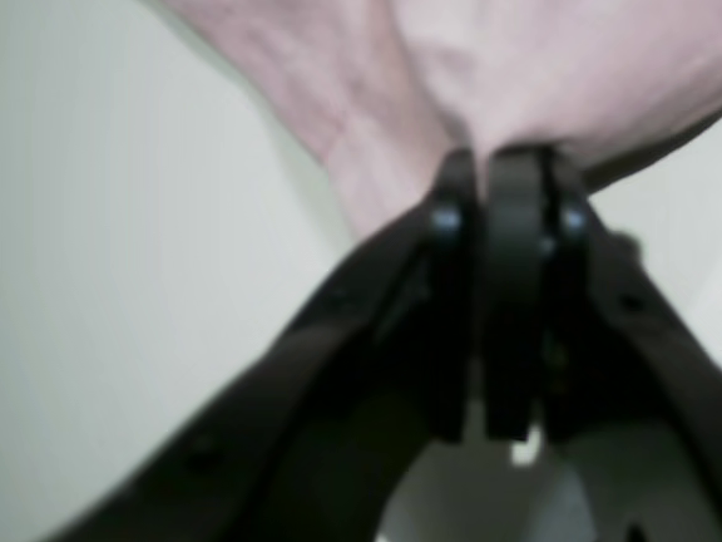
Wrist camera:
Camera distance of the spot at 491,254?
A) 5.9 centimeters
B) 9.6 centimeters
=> B)
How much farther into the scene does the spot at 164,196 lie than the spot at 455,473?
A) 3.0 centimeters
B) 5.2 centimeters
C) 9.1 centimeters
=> B)
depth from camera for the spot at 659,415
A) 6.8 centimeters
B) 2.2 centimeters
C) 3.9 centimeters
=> A)
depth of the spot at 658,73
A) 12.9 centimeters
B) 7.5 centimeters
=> A)
